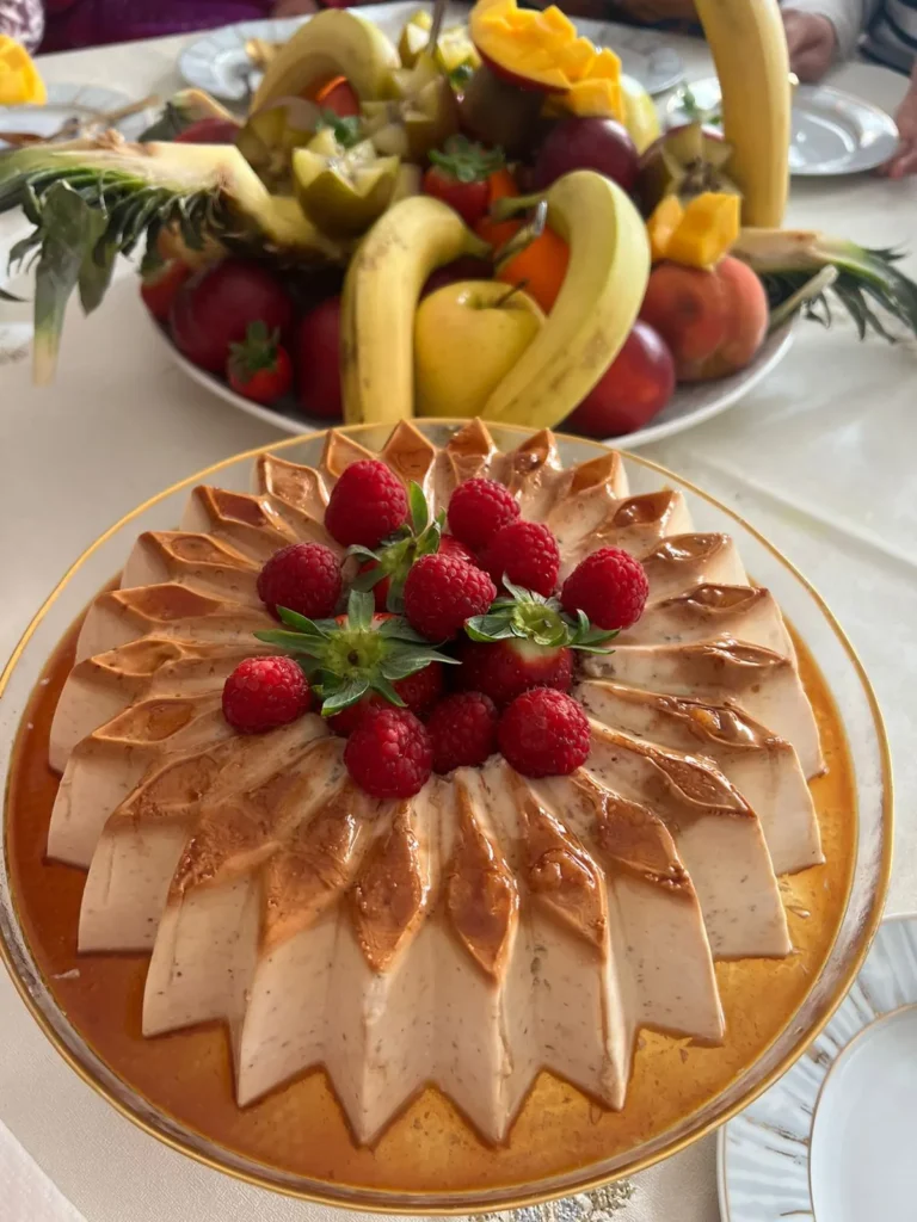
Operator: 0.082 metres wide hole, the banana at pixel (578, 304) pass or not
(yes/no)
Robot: Yes
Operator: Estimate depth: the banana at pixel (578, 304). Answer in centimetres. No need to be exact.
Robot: 67 centimetres
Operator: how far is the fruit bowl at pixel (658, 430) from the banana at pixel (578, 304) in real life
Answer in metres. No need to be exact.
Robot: 0.07 metres
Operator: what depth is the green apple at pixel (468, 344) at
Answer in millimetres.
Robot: 681 millimetres
